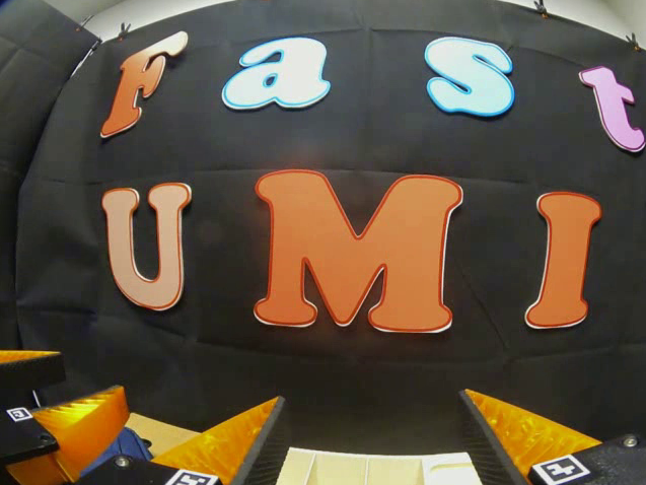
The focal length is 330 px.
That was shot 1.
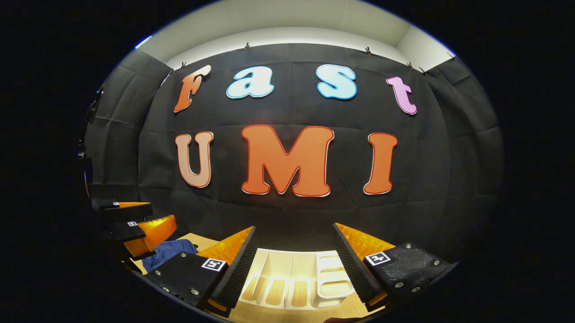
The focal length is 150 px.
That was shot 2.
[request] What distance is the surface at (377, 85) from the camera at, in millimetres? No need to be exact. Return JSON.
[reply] {"estimate_mm": 508}
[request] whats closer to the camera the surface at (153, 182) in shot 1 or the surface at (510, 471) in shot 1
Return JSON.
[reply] {"estimate": "surface at (510, 471) in shot 1"}
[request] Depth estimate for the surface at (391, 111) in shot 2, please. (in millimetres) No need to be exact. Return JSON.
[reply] {"estimate_mm": 505}
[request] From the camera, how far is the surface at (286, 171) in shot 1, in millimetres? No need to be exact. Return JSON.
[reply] {"estimate_mm": 571}
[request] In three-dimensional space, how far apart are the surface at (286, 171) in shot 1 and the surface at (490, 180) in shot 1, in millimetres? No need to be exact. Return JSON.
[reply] {"estimate_mm": 367}
